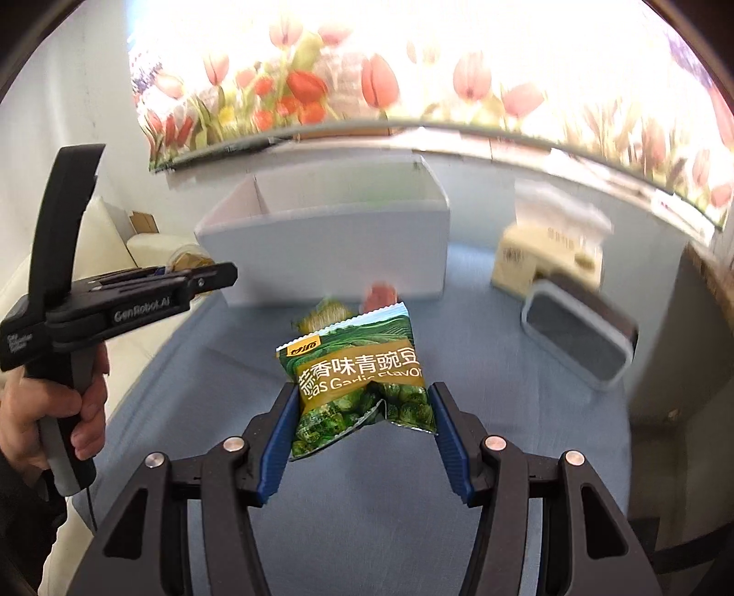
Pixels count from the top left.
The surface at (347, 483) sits 200 millimeters from the camera.
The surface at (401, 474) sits 202 millimeters from the camera.
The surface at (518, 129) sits 302 millimeters from the camera.
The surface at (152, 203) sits 794 millimeters from the camera.
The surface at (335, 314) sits 309 millimeters from the camera.
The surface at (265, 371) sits 284 millimeters from the camera.
